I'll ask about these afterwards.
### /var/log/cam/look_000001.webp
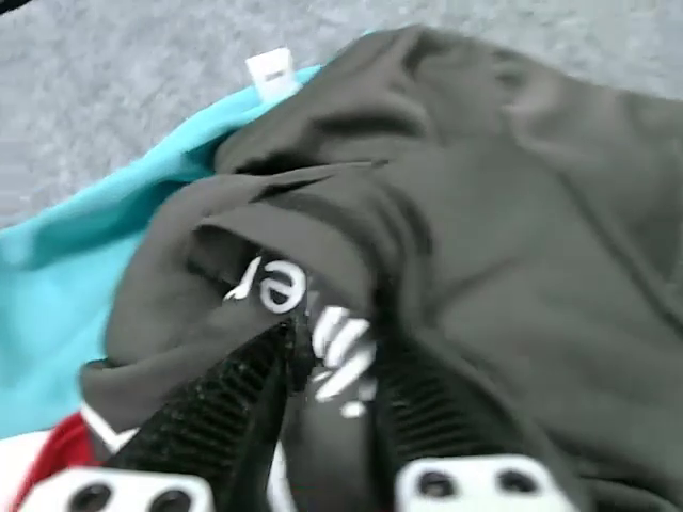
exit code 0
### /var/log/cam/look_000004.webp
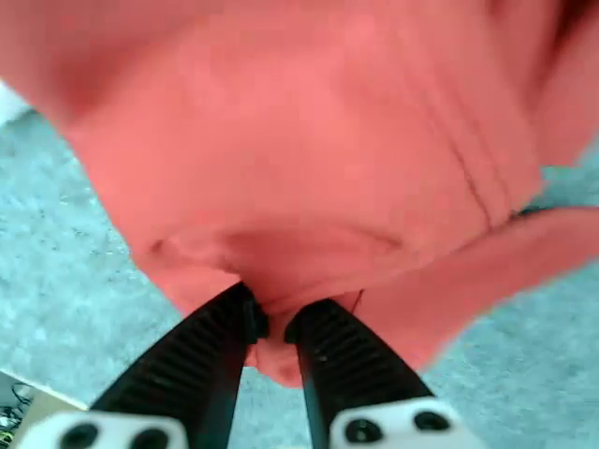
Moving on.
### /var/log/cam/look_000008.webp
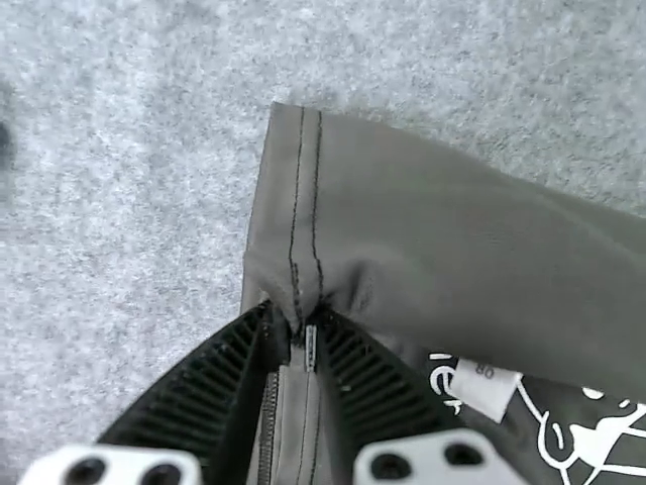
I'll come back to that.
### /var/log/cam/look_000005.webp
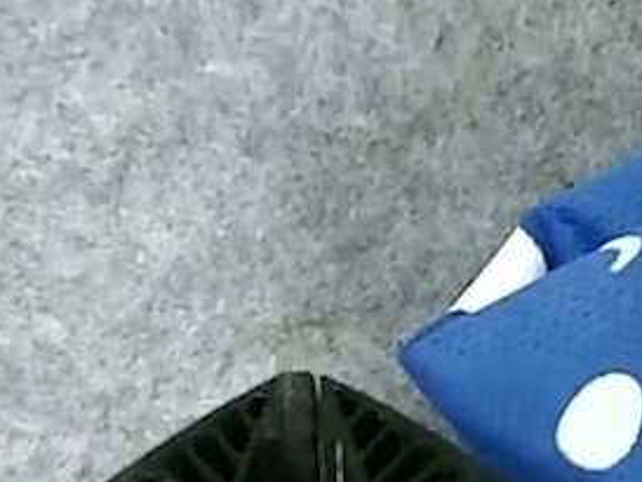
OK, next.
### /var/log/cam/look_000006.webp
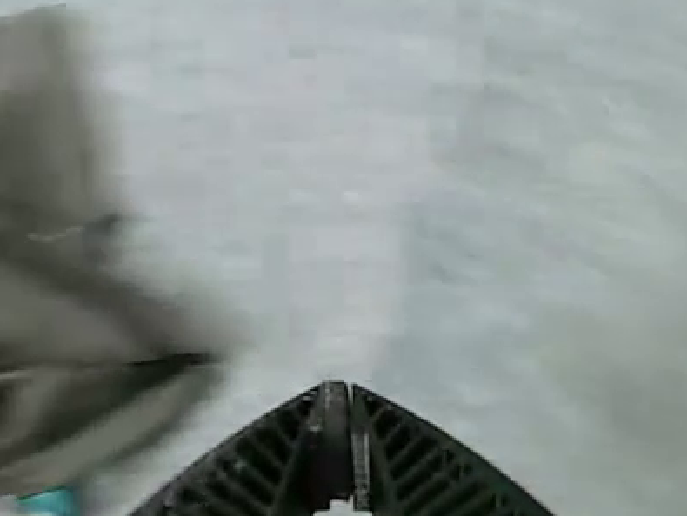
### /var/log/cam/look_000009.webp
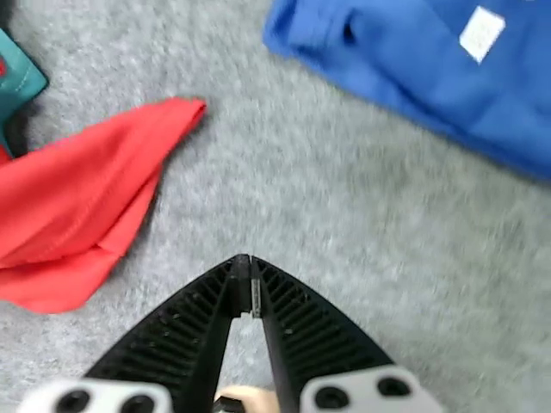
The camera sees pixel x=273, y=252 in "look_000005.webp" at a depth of 0.140 m.
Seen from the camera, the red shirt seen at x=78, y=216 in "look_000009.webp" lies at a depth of 0.180 m.
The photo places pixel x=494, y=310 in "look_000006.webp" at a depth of 0.278 m.
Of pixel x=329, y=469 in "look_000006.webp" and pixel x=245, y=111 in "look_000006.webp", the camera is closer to pixel x=329, y=469 in "look_000006.webp".
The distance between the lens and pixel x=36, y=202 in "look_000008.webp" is 0.184 m.
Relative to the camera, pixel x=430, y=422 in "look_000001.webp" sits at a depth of 0.089 m.
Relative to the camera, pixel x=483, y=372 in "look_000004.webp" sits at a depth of 0.220 m.
